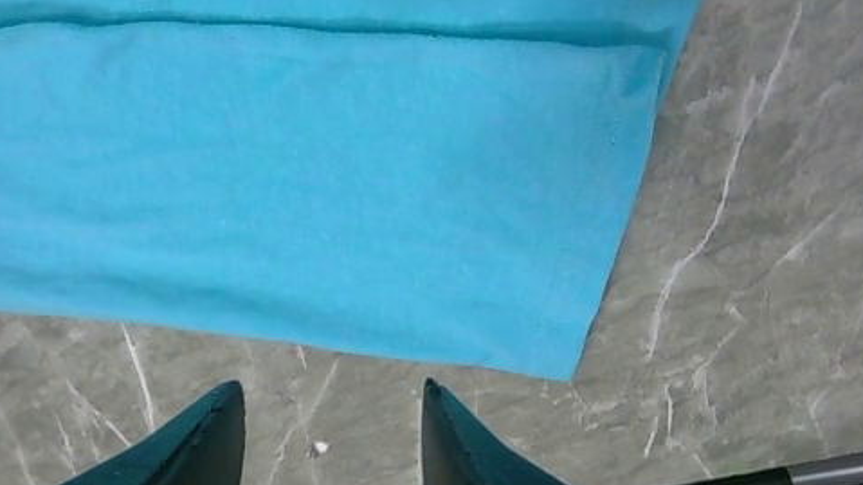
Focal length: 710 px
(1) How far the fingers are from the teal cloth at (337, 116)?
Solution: 0.117 m
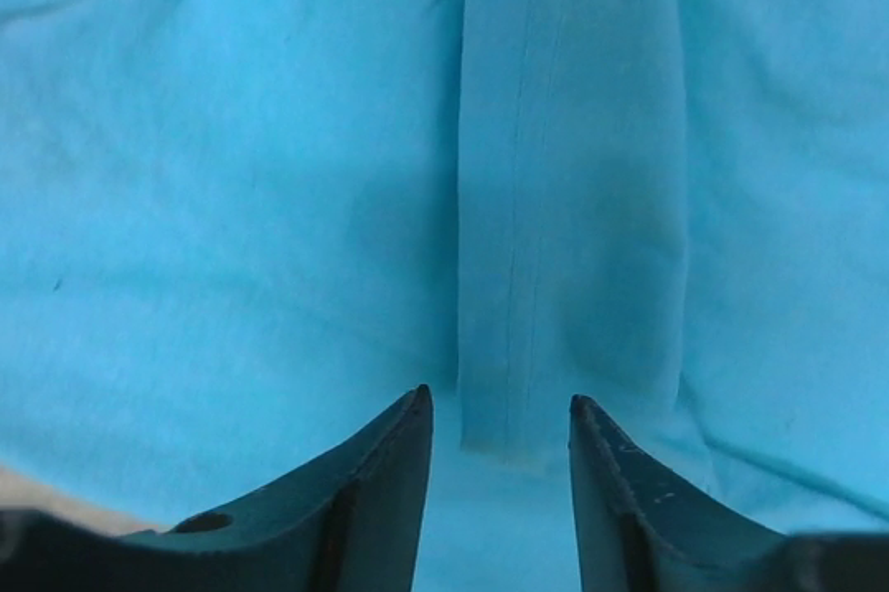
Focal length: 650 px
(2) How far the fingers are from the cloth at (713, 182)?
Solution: 0.080 m
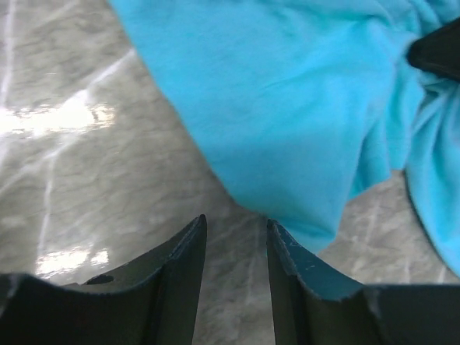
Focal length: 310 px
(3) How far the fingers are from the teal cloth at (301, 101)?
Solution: 0.072 m
